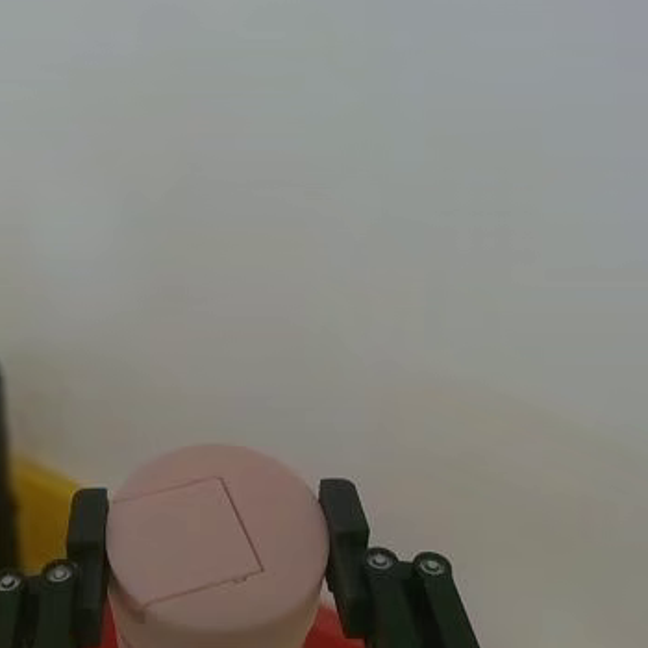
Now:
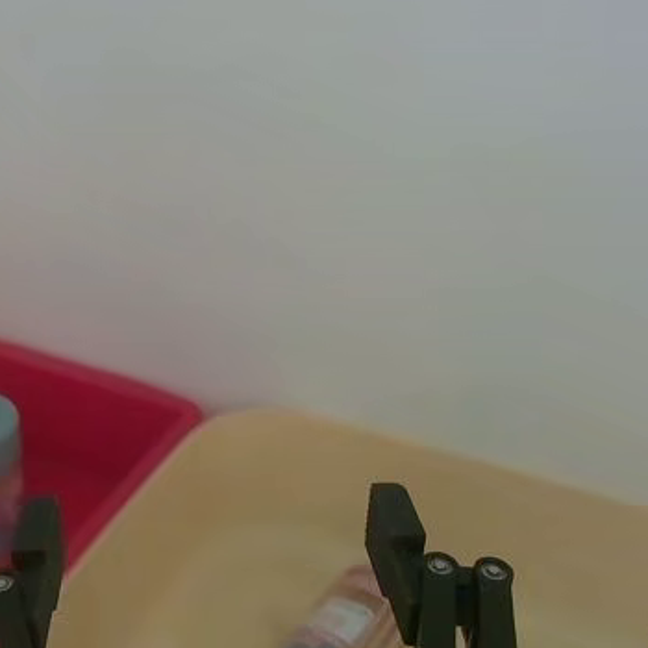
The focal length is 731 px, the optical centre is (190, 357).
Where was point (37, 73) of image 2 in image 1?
[274, 307]
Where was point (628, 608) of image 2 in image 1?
out of view
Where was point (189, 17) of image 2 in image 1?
[454, 278]
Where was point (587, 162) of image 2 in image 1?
out of view
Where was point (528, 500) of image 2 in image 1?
out of view
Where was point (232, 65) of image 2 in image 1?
[500, 330]
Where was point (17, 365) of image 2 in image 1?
hidden
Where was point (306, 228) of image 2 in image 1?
[576, 504]
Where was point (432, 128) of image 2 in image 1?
out of view
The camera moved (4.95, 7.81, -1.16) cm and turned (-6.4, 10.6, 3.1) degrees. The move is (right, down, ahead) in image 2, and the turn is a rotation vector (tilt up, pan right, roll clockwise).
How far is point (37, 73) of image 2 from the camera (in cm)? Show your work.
In image 1: (274, 307)
Lens distortion: small
With the camera's turn undone = (274, 307) rotated by (6.4, -10.6, -3.1) degrees = (133, 223)
Disparity in y = 223 - 73 = 150 px
Pixels from centre = 223 - 357 = -134 px
Depth = (focal length * move down - pixels from centre * move ahead) / disparity = (731 * 7.81 - (-134) * (-1.16)) / 150 = (5709.11 - 155.44) / 150 = 5553.67 / 150 = 37.0 cm
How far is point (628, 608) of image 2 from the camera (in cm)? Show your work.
In image 1: out of view, so can't triangulate
Depth ≈ 32.9 cm
